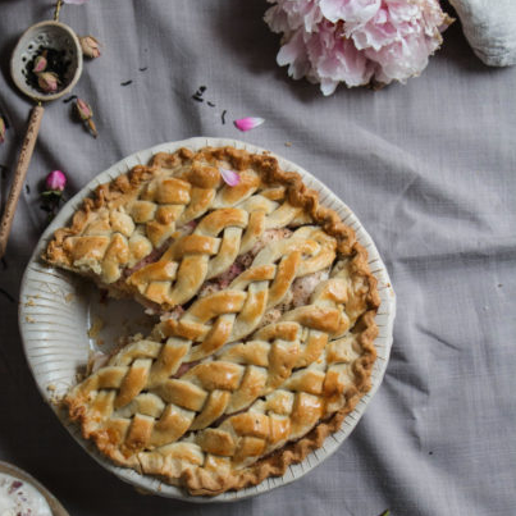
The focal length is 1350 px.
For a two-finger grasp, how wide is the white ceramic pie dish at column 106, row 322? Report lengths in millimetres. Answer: Looks like 252 mm.
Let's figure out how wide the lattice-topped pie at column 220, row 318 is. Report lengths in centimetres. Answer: Approximately 22.5 cm.
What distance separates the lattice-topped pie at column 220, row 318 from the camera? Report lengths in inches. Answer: Its depth is about 34.9 in.
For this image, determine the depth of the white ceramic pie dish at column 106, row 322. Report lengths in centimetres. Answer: The depth is 95.3 cm.
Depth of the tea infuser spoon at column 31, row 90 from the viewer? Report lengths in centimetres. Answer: The camera is 96.6 cm from the tea infuser spoon at column 31, row 90.
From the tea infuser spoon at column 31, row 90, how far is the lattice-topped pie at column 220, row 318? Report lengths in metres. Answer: 0.226 m
